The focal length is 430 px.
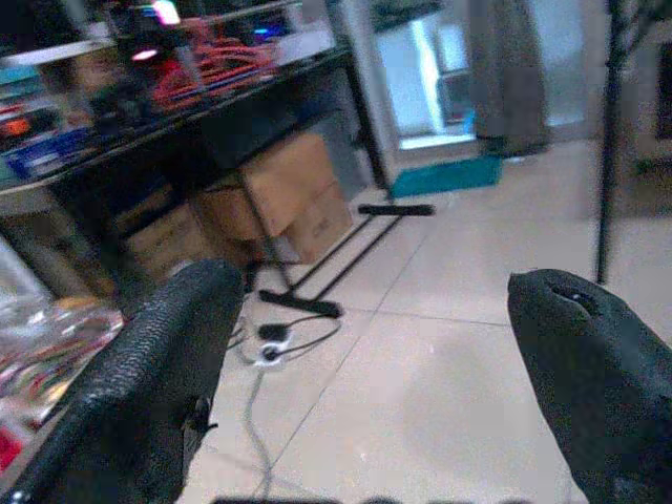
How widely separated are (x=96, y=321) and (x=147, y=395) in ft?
3.493

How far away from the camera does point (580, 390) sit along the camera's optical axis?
0.249ft

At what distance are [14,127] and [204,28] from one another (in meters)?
0.621

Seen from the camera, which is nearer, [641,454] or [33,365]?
[641,454]

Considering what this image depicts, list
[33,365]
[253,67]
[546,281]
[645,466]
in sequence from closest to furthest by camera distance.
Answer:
[645,466], [546,281], [33,365], [253,67]

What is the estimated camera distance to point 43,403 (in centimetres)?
90.2

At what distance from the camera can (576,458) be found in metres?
0.078

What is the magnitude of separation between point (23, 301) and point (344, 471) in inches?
34.82

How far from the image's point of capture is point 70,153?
3.499 feet

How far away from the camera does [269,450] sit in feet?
3.120

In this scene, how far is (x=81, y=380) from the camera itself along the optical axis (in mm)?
61

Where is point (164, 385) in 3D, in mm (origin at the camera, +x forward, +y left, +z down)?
(65, 27, 20)

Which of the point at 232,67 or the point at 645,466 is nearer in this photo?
the point at 645,466

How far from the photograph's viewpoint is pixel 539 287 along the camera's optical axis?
8.7 cm

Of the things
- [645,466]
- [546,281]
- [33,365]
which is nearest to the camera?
[645,466]

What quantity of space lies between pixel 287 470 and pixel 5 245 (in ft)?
3.122

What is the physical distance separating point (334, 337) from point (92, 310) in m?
0.606

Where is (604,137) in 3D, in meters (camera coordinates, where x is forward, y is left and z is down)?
(0.850, -0.533, -0.235)

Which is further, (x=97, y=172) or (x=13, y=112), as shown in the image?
(x=13, y=112)

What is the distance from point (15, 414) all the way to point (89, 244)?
40.4cm

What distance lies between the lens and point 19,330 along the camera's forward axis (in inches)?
34.12

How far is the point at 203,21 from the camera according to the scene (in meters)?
1.021

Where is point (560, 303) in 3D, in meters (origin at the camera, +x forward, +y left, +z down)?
(0.079, -0.041, 0.009)
